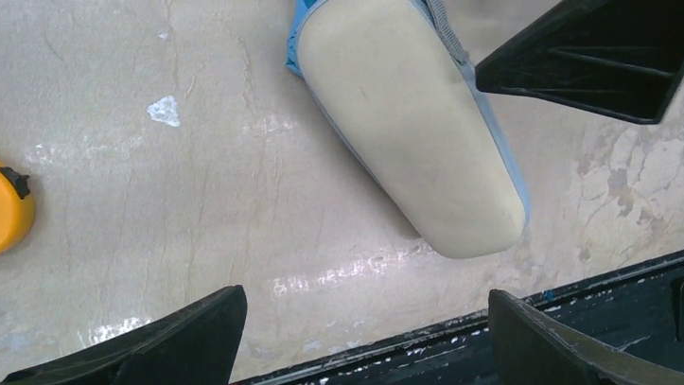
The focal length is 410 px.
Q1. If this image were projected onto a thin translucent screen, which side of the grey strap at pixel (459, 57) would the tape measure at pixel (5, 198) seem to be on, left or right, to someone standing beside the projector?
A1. left

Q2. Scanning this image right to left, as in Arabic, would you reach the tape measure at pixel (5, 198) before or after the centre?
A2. after

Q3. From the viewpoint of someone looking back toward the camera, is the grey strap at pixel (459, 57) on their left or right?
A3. left

